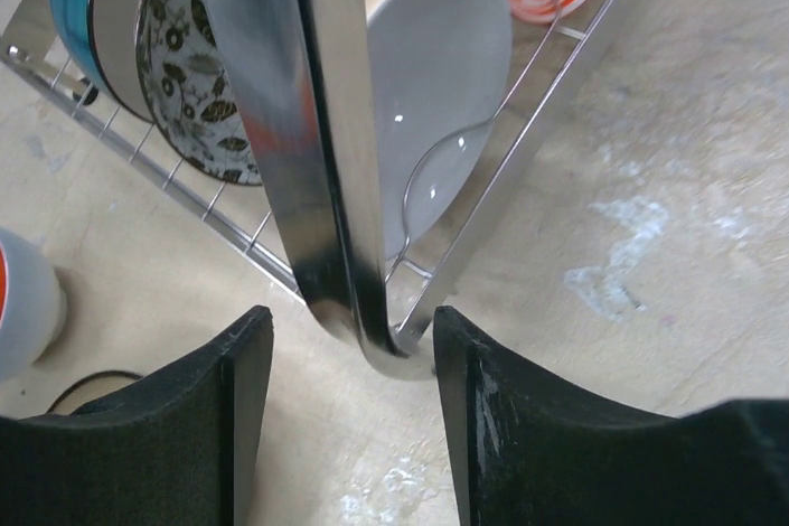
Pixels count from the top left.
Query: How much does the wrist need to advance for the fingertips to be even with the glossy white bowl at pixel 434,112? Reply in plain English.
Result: Looks like 91 mm.
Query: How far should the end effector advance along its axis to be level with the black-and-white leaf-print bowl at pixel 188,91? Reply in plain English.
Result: That'd be 113 mm.
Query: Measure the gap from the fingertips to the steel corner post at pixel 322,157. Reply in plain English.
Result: That's about 66 mm.
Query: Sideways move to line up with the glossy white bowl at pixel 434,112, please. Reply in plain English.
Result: Just about 33 mm to the right.
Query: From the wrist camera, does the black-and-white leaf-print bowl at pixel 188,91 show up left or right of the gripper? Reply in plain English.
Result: Pretty sure it's left.
